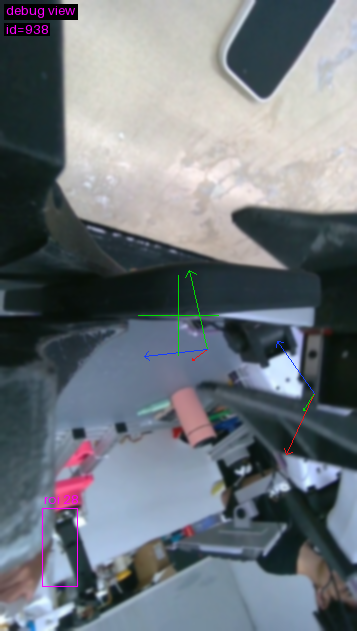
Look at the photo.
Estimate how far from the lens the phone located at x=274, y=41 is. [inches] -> 11.0 inches
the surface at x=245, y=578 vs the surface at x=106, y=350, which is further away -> the surface at x=245, y=578
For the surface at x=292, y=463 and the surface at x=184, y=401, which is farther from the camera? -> the surface at x=184, y=401
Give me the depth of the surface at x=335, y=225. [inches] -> 6.4 inches
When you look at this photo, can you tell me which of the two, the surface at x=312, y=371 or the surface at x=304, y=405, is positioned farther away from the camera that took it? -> the surface at x=312, y=371
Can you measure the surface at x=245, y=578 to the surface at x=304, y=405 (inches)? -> 143.1 inches
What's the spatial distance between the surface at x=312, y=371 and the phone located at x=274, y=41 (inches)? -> 11.4 inches
